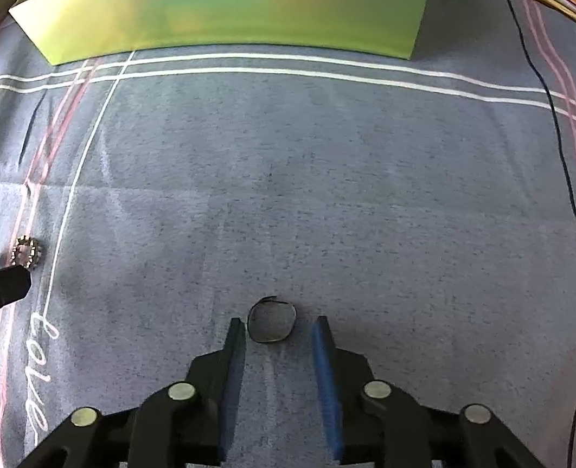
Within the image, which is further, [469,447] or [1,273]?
[1,273]

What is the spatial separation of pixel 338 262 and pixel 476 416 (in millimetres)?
88

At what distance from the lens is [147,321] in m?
0.137

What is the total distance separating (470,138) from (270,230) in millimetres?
119

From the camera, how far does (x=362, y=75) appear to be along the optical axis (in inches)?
6.81

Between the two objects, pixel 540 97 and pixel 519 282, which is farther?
pixel 540 97

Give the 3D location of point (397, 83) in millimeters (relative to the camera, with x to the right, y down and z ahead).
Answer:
(63, -86, 170)

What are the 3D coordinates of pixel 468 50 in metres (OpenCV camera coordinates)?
(0.122, -0.125, 0.177)

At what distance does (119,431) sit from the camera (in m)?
0.064

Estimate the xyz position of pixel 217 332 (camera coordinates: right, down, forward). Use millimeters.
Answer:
(-30, 41, 134)

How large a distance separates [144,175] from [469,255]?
16.5cm

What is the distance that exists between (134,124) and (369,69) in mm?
140

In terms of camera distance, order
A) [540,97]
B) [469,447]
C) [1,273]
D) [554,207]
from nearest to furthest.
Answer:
[469,447] < [1,273] < [554,207] < [540,97]

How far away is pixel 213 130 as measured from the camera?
0.545 ft

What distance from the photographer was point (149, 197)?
0.156 m

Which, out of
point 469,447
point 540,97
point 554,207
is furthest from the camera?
point 540,97

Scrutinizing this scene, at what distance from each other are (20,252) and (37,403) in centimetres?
8.8

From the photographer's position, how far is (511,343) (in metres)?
0.123

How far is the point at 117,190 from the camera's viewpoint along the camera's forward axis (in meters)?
0.159

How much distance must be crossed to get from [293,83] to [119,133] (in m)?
0.104

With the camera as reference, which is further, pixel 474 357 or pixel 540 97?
pixel 540 97

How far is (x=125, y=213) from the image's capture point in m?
0.155

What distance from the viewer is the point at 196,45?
19.0cm
